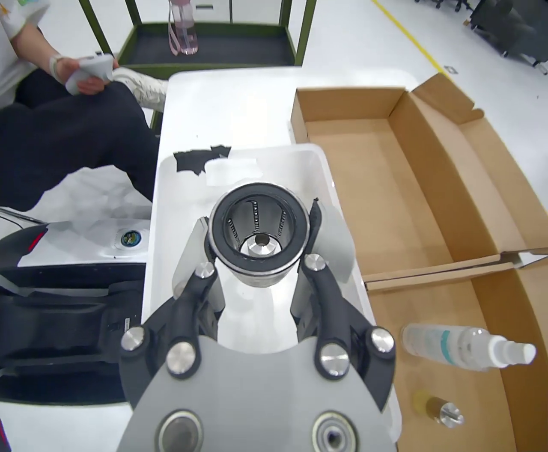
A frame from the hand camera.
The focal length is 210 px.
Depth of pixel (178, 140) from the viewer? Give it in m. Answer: 0.372 m
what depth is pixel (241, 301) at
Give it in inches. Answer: 10.5 in
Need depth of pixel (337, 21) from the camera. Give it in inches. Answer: 69.6 in
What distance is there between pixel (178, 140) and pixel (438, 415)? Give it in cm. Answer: 52.2 cm
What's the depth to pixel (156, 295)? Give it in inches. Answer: 7.8 in
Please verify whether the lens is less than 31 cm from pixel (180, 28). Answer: no
